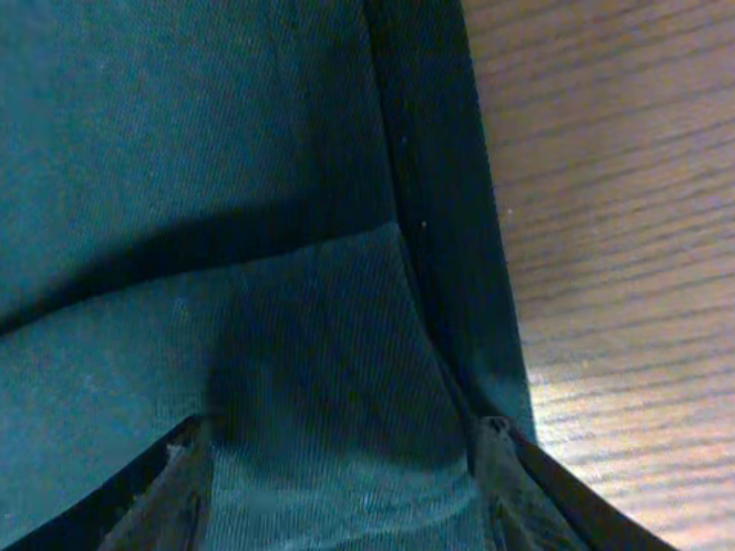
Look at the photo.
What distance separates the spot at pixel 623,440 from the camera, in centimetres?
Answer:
11.7 cm
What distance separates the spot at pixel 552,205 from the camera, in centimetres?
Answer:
10.5 cm
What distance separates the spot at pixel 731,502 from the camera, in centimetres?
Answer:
11.9 cm
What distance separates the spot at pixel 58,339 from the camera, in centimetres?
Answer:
10.9 cm
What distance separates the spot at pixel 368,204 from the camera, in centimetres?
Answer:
10.4 cm
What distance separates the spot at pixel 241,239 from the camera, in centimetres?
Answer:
10.8 cm
